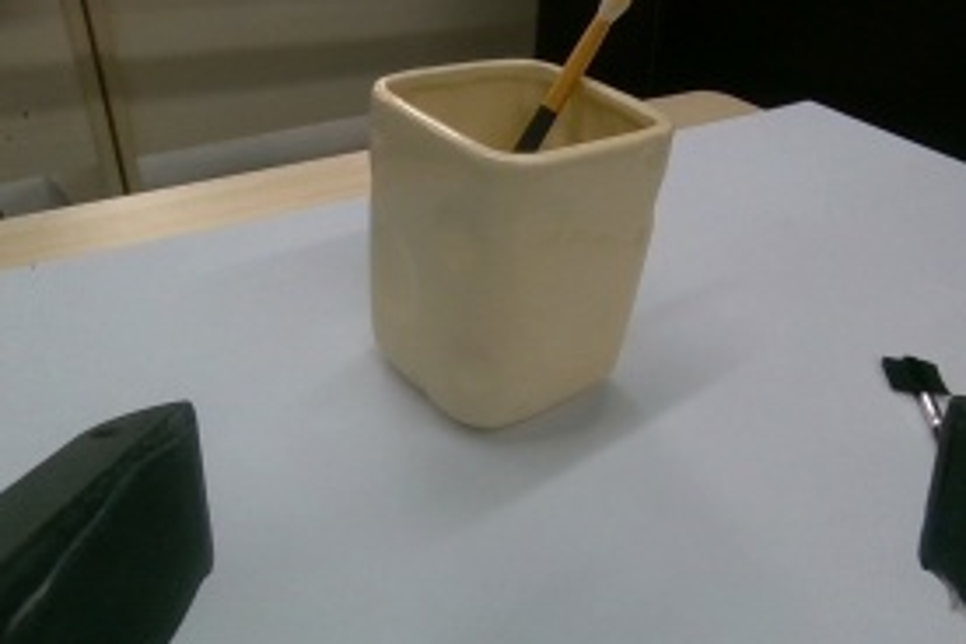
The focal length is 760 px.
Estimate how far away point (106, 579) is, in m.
0.066
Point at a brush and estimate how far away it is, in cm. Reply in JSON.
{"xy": [617, 1], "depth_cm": 26.4}
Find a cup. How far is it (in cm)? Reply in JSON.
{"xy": [509, 229], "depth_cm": 22.5}
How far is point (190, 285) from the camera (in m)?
0.343
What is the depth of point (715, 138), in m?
0.556
